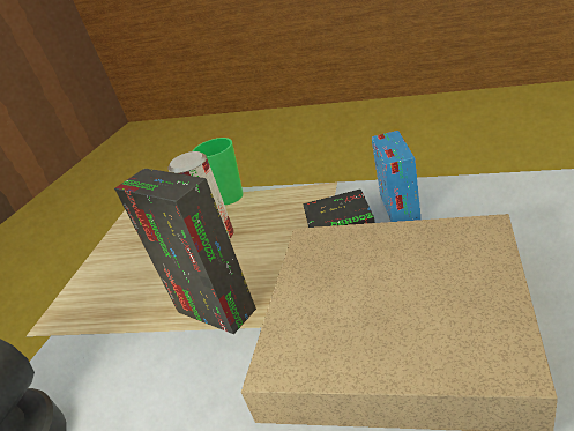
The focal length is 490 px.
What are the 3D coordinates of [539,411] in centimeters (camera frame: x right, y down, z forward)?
(19.6, 15.2, 36.6)

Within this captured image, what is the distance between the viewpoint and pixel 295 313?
0.49 metres

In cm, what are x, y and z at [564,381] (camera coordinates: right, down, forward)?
(24.3, 14.6, 41.4)

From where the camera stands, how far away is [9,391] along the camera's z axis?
1.490 ft

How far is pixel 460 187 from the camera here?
2.268 ft

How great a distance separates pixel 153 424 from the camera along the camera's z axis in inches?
19.16

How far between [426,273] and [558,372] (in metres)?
0.15

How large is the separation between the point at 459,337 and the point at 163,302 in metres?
0.38

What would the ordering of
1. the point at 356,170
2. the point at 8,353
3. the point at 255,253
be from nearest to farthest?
the point at 8,353
the point at 255,253
the point at 356,170

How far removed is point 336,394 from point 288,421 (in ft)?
0.22

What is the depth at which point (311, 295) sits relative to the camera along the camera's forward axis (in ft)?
1.67

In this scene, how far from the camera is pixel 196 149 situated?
2.589 ft

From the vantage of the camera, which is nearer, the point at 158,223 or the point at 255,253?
the point at 158,223

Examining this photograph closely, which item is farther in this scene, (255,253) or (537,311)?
(255,253)

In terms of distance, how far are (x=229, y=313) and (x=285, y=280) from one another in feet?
0.24

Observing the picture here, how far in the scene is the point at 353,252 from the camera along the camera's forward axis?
0.55m

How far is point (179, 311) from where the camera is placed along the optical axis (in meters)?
0.61

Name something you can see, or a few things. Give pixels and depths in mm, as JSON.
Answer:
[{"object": "cup", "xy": [223, 168], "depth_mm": 765}, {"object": "box", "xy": [188, 246], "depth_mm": 497}]
